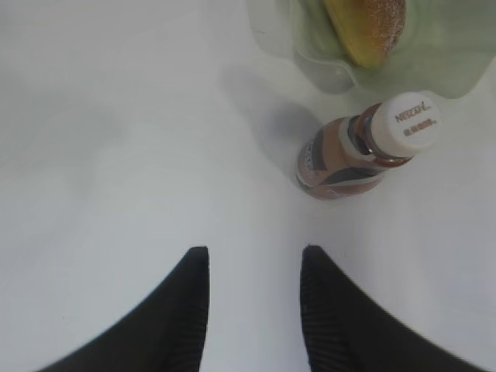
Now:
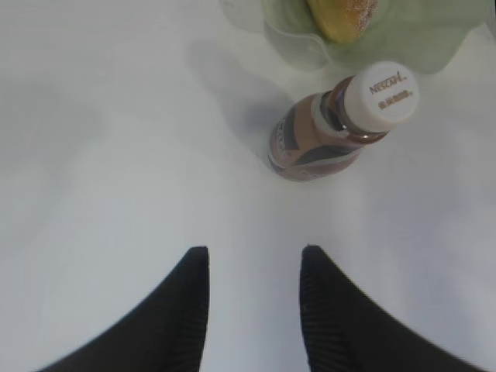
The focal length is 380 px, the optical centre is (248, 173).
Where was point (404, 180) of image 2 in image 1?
[430, 201]
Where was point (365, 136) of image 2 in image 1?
[391, 160]
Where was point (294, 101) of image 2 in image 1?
[323, 124]
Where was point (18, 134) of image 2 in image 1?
[65, 152]
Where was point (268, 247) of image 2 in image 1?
[295, 263]
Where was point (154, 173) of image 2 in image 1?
[188, 189]
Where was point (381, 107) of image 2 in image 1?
[406, 134]
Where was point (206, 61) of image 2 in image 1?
[238, 85]
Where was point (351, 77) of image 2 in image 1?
[378, 105]
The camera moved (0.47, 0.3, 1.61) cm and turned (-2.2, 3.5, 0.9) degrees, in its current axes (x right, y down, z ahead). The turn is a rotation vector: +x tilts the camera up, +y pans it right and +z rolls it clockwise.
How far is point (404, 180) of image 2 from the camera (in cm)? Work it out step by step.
Same point in image 1: (430, 201)
Lens distortion: small
With the camera's turn undone = (430, 201) rotated by (2.2, -3.5, -0.9) degrees = (402, 183)
Parallax in y = 183 - 180 = 3 px, too small to triangulate
Depth ~ 36.0 cm
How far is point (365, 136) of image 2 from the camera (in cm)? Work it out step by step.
Same point in image 1: (391, 160)
Lens distortion: small
With the camera's turn undone = (391, 160) rotated by (2.2, -3.5, -0.9) degrees = (365, 144)
Parallax in y = 144 - 136 = 8 px, too small to triangulate
Depth ~ 20.3 cm
